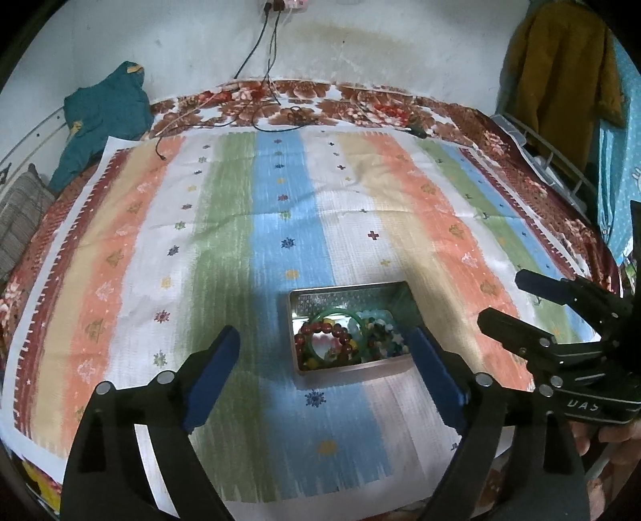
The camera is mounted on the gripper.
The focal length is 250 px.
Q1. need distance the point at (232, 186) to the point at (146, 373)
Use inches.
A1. 14.9

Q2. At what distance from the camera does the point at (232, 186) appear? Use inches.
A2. 18.1

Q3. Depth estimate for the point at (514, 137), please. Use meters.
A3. 0.847

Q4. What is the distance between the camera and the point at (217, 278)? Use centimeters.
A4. 32.3

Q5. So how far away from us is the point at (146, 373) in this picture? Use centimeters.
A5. 22.2

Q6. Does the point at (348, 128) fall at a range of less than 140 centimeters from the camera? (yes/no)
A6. yes

